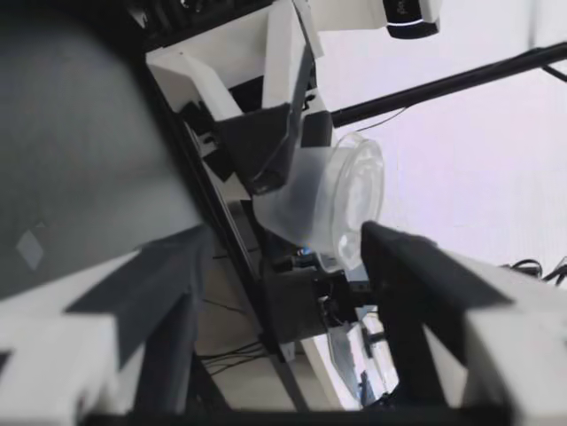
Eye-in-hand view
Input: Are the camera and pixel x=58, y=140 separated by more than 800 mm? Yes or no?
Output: no
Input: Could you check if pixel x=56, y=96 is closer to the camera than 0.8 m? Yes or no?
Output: yes
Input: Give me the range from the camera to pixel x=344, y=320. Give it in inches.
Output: around 32.1 in
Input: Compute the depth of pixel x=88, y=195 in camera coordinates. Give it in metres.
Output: around 0.399 m
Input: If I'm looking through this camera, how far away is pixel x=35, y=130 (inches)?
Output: around 14.1 in
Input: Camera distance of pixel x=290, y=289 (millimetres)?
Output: around 796 mm
